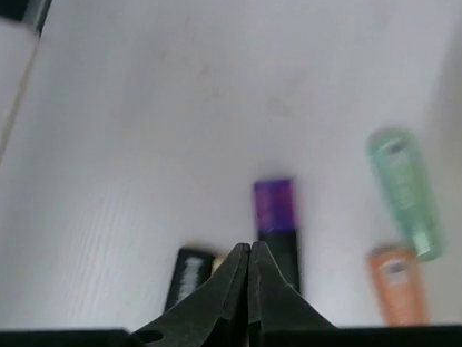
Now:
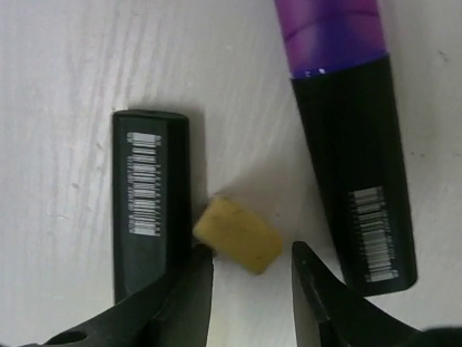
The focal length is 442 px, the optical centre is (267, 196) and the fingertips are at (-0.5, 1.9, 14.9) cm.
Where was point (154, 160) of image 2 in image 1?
[197, 272]
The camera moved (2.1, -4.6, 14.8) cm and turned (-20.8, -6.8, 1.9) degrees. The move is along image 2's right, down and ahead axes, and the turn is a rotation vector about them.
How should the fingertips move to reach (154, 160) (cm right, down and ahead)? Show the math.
Match in image 1: (197, 272)
Lens distortion: small
With the camera's turn undone = (197, 272) rotated by (20.8, 6.8, -1.9) degrees = (250, 111)
Disparity in x = 250 − 154 = 96 px
Pixels from centre = 250 − 267 = -17 px
Depth = (focal length × move right − pixels from centre × move ahead) / disparity = (442 × 2.1 − (-17) × 14.8) / 96 = (928.2 − (-251.6)) / 96 = 1179.8 / 96 = 12.3 cm
Right of the camera = (x − centre x) × depth / focal length = (154 − 267) × 12.3 / 442 = -3.1 cm
Down from the camera = (y − centre y) × depth / focal length = (160 − 196) × 12.3 / 442 = -1.0 cm
From the fingertips = (right, down, depth) − fingertips = (-3.1, -1.0, 12.3) − (-0.5, 1.9, 14.9) = (-2.6, -2.9, -2.6) cm
If I closed now, would that point be between the fingertips? no
